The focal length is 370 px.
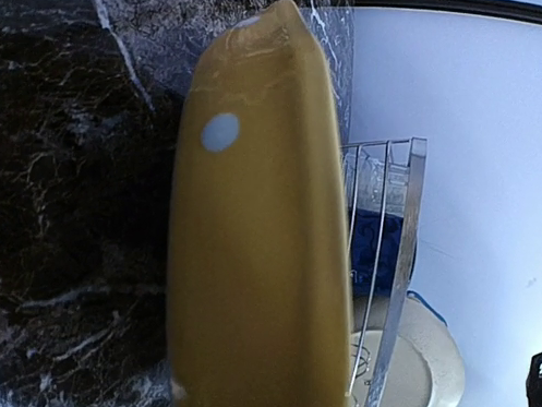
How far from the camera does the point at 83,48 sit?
0.10 meters

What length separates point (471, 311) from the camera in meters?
0.63

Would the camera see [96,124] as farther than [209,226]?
Yes

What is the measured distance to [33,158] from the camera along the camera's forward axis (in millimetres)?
90

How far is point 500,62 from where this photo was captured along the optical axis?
0.57 meters

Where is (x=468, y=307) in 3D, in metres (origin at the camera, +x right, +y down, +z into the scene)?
(0.384, 0.193, 0.636)

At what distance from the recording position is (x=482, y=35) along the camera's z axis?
57.9 centimetres

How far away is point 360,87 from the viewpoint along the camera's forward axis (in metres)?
0.67

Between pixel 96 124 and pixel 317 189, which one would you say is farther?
pixel 96 124

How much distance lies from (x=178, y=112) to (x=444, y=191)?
0.60 m

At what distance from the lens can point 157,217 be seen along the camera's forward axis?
0.15 m

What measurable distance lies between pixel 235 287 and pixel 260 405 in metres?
0.02

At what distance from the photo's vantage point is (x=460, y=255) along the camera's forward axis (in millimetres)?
635

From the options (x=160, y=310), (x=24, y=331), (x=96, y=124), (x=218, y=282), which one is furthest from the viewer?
(x=160, y=310)

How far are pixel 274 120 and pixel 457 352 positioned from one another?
1.270ft

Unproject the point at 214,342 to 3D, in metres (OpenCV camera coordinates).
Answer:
(-0.010, 0.025, 0.064)

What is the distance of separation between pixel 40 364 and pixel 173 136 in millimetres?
105

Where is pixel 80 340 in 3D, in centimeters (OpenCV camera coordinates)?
(-6.6, 4.8, 11.3)

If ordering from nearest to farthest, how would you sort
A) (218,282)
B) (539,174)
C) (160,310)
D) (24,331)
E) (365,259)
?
(218,282), (24,331), (160,310), (365,259), (539,174)

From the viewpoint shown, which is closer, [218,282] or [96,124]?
[218,282]

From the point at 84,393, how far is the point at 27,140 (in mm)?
93

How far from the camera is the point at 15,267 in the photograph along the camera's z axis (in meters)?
0.09

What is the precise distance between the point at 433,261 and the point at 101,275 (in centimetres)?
64.9
